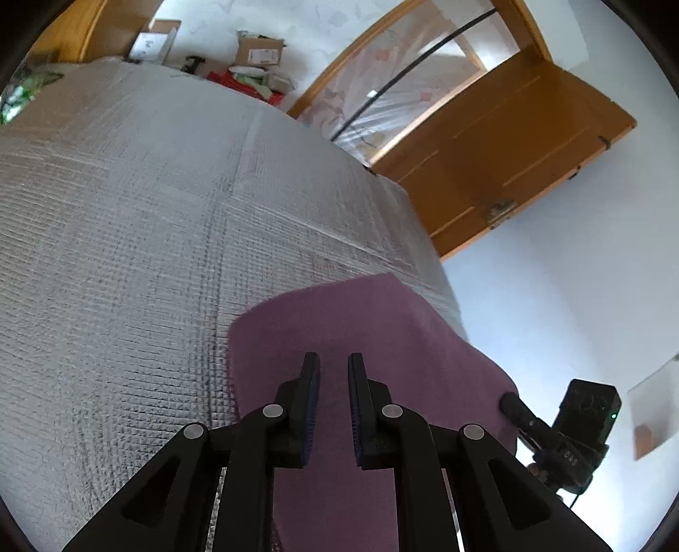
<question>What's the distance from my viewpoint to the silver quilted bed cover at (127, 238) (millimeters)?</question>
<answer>149 millimeters.</answer>
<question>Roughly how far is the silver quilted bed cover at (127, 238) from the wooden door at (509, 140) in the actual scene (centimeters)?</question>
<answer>157.2 centimeters.</answer>
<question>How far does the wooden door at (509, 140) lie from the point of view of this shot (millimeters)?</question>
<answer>1000 millimeters.</answer>
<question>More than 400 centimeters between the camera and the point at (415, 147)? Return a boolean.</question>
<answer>False</answer>
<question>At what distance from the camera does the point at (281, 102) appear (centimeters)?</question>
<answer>108.5 centimeters.</answer>
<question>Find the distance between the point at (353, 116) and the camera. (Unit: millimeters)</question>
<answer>1511 millimeters.</answer>
